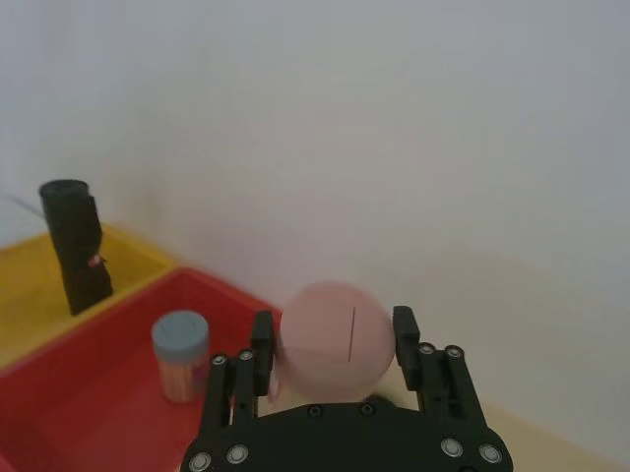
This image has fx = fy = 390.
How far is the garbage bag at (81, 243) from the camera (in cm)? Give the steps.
Physical span ≈ 5.1 cm
Opposite edges: (54, 250), (101, 238)
Apparent span = √((101 - 54)² + (250 - 238)²) = 49 px
Depth = focal length · physical span / apparent span = 390 · 5.1 / 49 = 40.6 cm
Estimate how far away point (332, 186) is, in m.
0.348
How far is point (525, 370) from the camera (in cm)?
32.2
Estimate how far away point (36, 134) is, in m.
0.566
